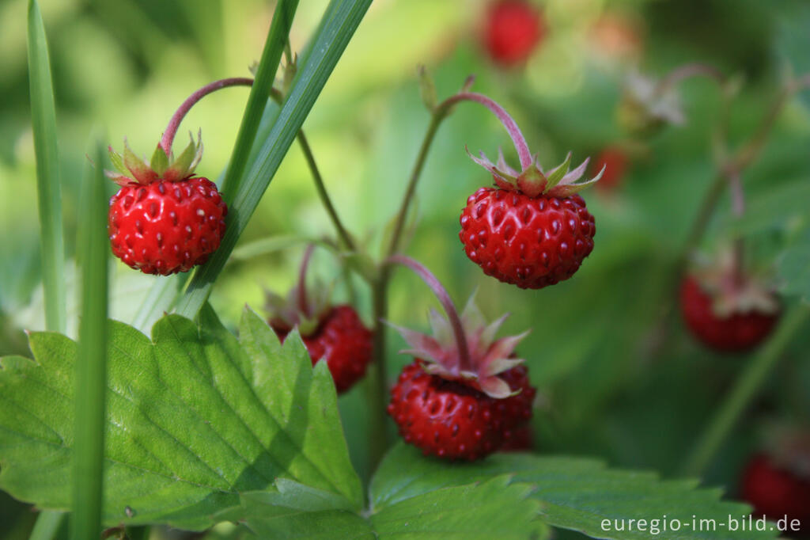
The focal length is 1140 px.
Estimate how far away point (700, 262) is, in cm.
13.9
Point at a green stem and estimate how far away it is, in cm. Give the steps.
Location: (377, 372)
Endpoints: (376, 468), (380, 268)
Size in the image = sqrt((380 - 376)**2 + (468 - 268)**2) = 200 px
Actual size ~ 2.0 cm
Distance = focal length * actual size / size in the image = 1140 * 2.0 / 200 = 11.4 cm
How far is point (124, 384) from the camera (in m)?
0.088
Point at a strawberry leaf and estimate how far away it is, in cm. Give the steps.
Location: (570, 492)
Endpoints: (379, 469), (777, 531)
Size in the image = sqrt((777 - 379)**2 + (531 - 469)**2) = 403 px
Actual size ~ 3.4 cm
Distance = focal length * actual size / size in the image = 1140 * 3.4 / 403 = 9.6 cm
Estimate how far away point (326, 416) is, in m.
0.093
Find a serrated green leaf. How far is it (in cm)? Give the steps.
Location: (405, 515)
Endpoints: (247, 517), (536, 512)
Size in the image = sqrt((536 - 247)**2 + (517 - 512)**2) = 289 px
Actual size ~ 2.2 cm
Distance = focal length * actual size / size in the image = 1140 * 2.2 / 289 = 8.7 cm
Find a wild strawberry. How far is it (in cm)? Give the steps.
Location: (461, 389)
Endpoints: (438, 454), (482, 317)
Size in the image = sqrt((482 - 438)**2 + (454 - 317)**2) = 144 px
Actual size ~ 1.2 cm
Distance = focal length * actual size / size in the image = 1140 * 1.2 / 144 = 9.5 cm
